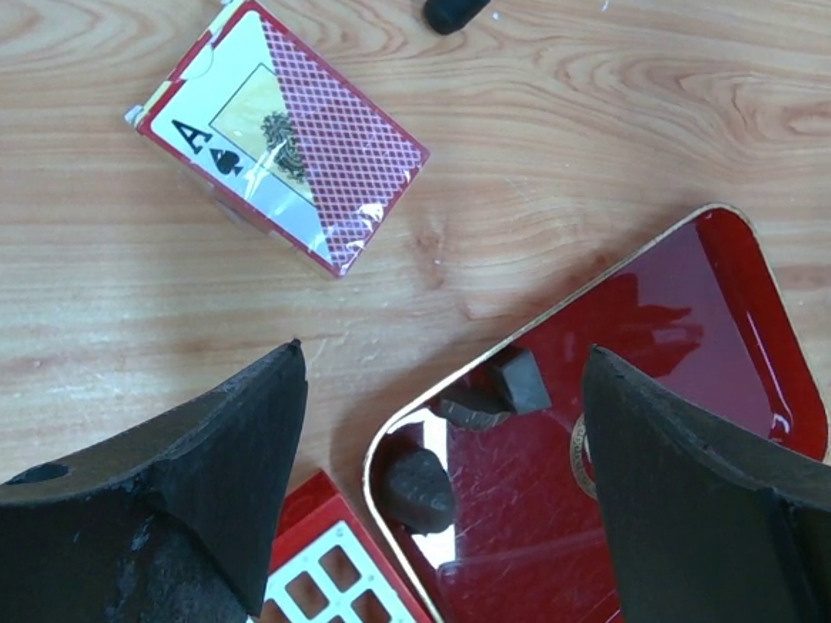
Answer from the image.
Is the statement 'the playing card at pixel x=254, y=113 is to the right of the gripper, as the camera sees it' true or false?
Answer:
false
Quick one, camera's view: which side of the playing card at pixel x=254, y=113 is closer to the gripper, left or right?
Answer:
right
